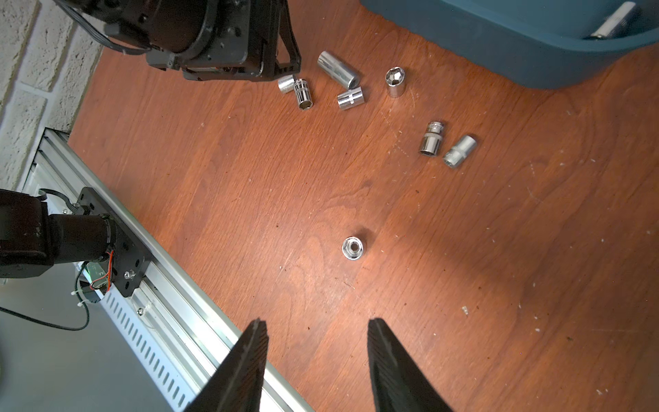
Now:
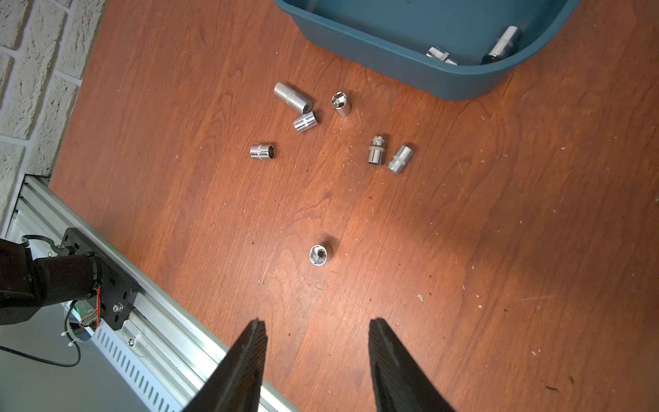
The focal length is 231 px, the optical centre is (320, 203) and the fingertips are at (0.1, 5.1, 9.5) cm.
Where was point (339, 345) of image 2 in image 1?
[363, 348]
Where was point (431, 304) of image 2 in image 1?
[477, 319]
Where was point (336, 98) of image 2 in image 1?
[391, 74]
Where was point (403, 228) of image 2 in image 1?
[453, 230]
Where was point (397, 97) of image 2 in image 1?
[463, 80]
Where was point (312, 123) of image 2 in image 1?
[359, 100]
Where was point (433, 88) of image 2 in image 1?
[513, 70]
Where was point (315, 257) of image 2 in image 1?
[348, 250]
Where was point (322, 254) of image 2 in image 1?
[355, 247]
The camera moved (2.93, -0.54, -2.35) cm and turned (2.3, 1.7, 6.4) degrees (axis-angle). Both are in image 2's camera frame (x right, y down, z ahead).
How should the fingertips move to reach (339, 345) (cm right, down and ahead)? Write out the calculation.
Match in image 1: (363, 348)
Lens distortion: small
Without the rotation = (363, 348) rotated by (-2.3, -1.7, -6.4) degrees = (374, 355)
Shift in x = 374 - 339 = 35 px
Pixels from centre = 374 - 320 = 54 px
Depth = (focal length · move right - pixels from centre · move ahead) / shift = (231 · 2.93 - 54 · (-2.35)) / 35 = (676.83 - (-126.9)) / 35 = 803.73 / 35 = 23.0 cm
Right of the camera ≈ 1.8 cm
Down from the camera ≈ 13.2 cm
From the fingertips = (right, down, depth) - fingertips = (1.8, 13.2, 23.0) - (0.1, 5.1, 9.5) = (1.7, 8.1, 13.5) cm
Would closing now pinch that exact spot? no
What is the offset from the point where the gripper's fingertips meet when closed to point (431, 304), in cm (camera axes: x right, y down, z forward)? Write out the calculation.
Match in image 1: (477, 319)
Lens distortion: small
Without the rotation = (477, 319) rotated by (-2.3, -1.7, -6.4) degrees = (482, 310)
Shift in x = 482 - 431 = 51 px
Pixels from centre = 482 - 320 = 162 px
Depth = (focal length · move right - pixels from centre · move ahead) / shift = (231 · 2.93 - 162 · (-2.35)) / 51 = (676.83 - (-380.7)) / 51 = 1057.53 / 51 = 20.7 cm
Right of the camera ≈ 10.0 cm
Down from the camera ≈ 8.5 cm
From the fingertips = (right, down, depth) - fingertips = (10.0, 8.5, 20.7) - (0.1, 5.1, 9.5) = (9.9, 3.4, 11.2) cm
Would closing now pinch that exact spot? no
